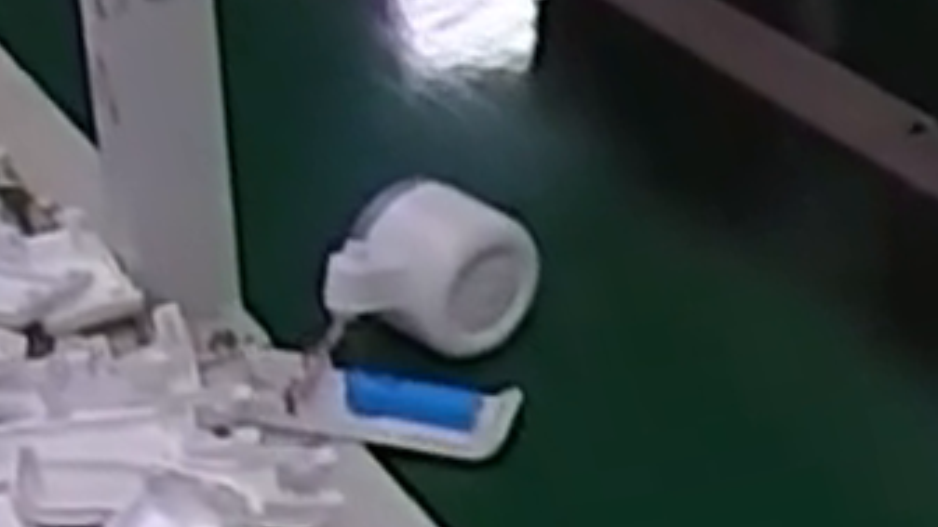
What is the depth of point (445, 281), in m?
0.82
